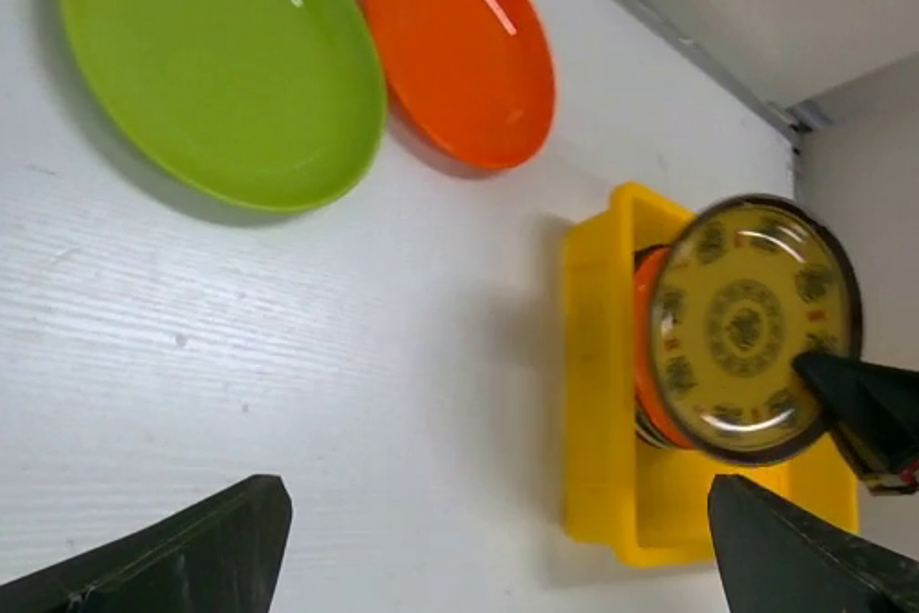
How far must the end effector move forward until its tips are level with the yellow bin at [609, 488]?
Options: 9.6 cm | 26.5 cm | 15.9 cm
15.9 cm
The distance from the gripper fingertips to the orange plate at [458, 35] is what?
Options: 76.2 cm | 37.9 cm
37.9 cm
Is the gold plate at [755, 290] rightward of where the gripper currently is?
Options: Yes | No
Yes
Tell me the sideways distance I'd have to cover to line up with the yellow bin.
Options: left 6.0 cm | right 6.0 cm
right 6.0 cm
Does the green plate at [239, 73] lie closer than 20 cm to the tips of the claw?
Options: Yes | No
No
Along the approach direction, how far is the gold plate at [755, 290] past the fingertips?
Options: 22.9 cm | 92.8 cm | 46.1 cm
22.9 cm
